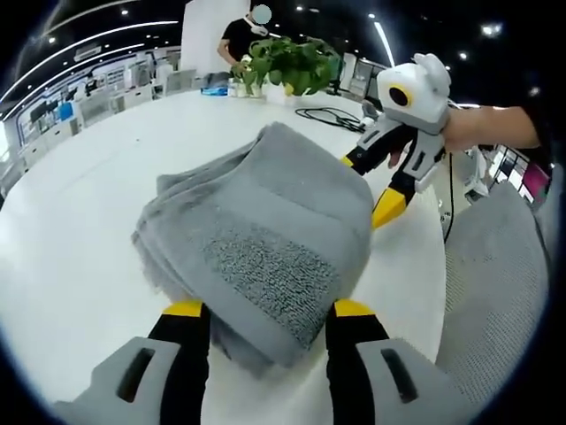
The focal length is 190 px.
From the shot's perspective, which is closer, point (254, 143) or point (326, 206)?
point (326, 206)

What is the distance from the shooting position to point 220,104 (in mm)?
544

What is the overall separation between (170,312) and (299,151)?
0.183 m

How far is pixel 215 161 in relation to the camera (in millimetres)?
182

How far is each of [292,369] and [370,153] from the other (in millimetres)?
228

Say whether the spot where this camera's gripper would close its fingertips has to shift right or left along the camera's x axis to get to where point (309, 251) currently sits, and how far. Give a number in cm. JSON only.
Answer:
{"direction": "right", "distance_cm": 2.4}

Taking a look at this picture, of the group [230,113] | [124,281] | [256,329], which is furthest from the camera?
[230,113]

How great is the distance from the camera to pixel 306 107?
0.640 m

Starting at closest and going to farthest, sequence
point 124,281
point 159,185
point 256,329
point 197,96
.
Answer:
point 256,329 < point 124,281 < point 159,185 < point 197,96

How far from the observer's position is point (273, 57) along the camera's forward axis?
45.9cm

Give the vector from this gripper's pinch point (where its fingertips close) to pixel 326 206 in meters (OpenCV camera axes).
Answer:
(0.046, -0.057, 0.033)

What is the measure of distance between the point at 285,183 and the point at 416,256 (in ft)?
0.602

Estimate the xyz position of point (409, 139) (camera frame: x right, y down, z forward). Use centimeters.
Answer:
(16.5, -9.3, 17.3)

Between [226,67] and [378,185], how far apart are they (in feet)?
9.458

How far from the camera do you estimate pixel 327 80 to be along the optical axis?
1.618 feet

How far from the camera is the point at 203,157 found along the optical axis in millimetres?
269

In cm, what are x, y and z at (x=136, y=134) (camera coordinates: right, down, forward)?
(-34.8, -20.1, 33.9)

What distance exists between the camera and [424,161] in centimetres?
13.9

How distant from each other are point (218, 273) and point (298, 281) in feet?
0.148

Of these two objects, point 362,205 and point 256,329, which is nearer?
point 256,329

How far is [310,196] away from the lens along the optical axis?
0.538 feet

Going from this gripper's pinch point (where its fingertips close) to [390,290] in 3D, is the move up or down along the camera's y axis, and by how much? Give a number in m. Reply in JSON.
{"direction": "down", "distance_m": 0.023}

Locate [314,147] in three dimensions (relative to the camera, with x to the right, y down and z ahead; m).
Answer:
(0.042, -0.073, 0.192)

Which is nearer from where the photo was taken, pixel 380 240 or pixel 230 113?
pixel 380 240

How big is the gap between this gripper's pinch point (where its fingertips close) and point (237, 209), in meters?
0.064

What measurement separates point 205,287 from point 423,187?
7.89 inches

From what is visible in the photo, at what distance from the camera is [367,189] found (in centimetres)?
17.3
